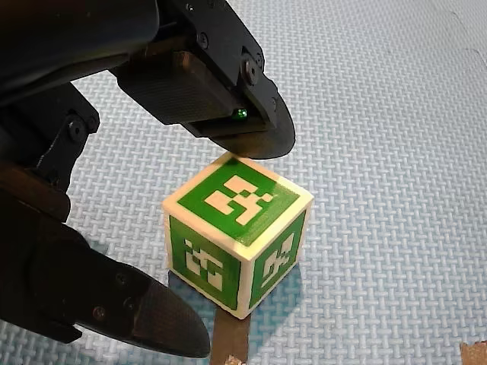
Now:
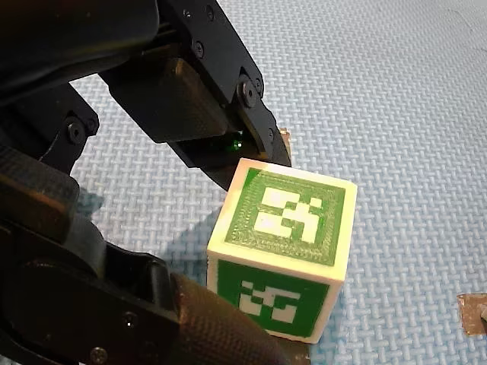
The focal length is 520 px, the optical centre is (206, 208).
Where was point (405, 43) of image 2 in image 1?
[411, 96]
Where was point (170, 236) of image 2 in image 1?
hidden
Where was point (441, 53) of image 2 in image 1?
[451, 107]
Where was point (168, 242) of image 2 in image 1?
hidden
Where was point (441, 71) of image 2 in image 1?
[446, 132]
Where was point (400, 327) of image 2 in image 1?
out of view
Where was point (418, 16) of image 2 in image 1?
[433, 58]
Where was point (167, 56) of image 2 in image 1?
moved
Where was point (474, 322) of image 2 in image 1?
out of view
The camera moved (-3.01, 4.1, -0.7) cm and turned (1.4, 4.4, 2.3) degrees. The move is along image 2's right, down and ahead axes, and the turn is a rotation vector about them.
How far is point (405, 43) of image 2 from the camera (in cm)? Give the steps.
Same point in image 1: (411, 96)
Lens distortion: too large to triangulate
Estimated depth ~ 27.8 cm
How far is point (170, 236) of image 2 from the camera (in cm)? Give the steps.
Same point in image 1: hidden, so can't triangulate
Estimated depth ~ 16.9 cm
